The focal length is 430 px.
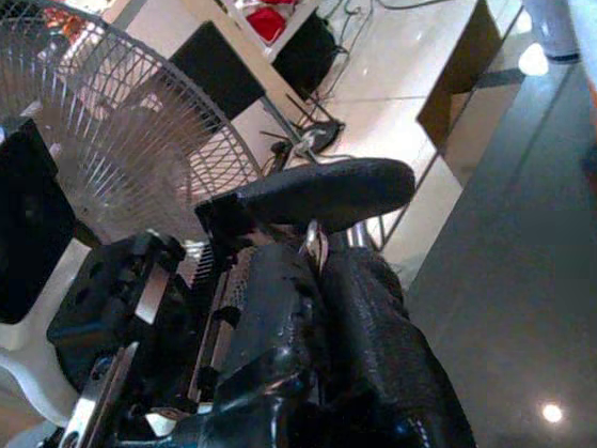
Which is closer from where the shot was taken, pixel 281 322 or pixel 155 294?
pixel 281 322

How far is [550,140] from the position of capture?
0.336 meters

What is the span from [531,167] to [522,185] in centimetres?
1.6

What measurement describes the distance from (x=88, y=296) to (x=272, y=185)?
0.210ft

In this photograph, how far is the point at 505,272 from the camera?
30.9 centimetres

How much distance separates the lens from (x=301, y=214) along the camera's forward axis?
127 millimetres

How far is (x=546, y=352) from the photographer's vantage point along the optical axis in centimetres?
26.6

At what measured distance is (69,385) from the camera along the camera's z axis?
127 mm

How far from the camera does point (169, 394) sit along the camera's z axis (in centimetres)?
12.5

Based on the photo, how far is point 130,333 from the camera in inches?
4.63

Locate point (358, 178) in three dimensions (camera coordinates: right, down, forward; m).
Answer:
(0.016, -0.013, 0.120)

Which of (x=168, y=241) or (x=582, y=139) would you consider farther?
(x=582, y=139)

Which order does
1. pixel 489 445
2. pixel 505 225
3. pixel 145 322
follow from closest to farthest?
pixel 145 322 → pixel 489 445 → pixel 505 225

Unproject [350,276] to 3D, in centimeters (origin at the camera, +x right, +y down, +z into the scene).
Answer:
(0.9, 1.0, 7.9)

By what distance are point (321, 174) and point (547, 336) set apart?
0.740 feet

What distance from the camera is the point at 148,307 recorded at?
0.415 ft

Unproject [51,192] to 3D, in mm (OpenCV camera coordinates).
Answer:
(-74, -9, 125)

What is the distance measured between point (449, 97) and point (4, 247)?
818 millimetres

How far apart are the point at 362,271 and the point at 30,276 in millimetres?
91

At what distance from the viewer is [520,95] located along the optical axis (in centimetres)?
38.1

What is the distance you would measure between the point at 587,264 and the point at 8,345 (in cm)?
30.7

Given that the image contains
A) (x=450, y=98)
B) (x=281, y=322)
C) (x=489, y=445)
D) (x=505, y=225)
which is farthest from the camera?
(x=450, y=98)
